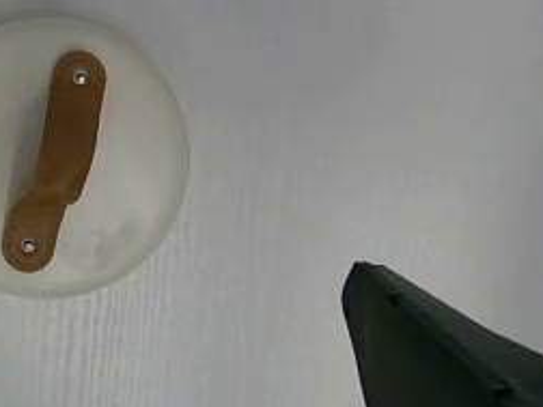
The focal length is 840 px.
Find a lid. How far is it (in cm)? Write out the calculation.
Location: (115, 160)
Opposite edges: (47, 16), (47, 298)
Span in the image = 298 - 16 = 282 px
Real span: about 10.6 cm
Depth = focal length * real span / span in the image = 840 * 10.6 / 282 = 31.6 cm
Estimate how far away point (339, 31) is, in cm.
34.9
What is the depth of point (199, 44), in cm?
33.7
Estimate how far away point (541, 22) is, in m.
0.370
